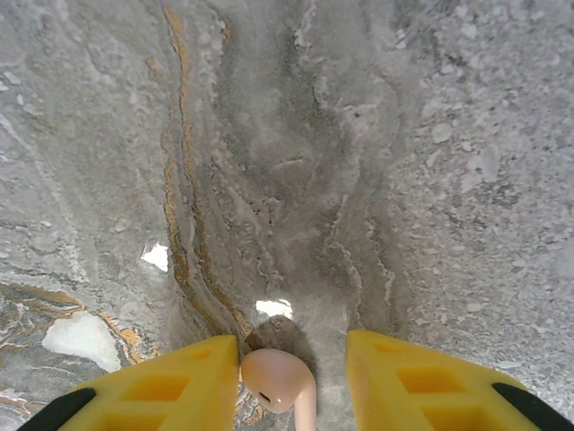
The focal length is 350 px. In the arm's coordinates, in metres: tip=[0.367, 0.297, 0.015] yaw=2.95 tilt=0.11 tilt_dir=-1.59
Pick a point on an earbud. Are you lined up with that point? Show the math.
Earbud: pixel (275, 376)
Where the gripper would land: (292, 348)
Gap right in the image ≈ -0.005 m
Gap up in the image ≈ -0.002 m
Image right, in the arm's axes = (cos(yaw), sin(yaw)) = (cos(2.95), sin(2.95)) = (-0.982, 0.190)
Image up, in the arm's axes = (-sin(yaw), cos(yaw)) = (-0.190, -0.982)
Move = gap right * image right + gap up * image up = -0.005 * (-0.982, 0.190) + (-0.002) * (-0.190, -0.982) = (0.005, 0.001) m
Goal = tip + move = (0.367, 0.297) + (0.005, 0.001) = (0.372, 0.298) m
Length of the move = sqrt(0.005^2 + 0.001^2) = 0.005 m
Lined up (within 0.02 m)? 0.005 < 0.02, so yes
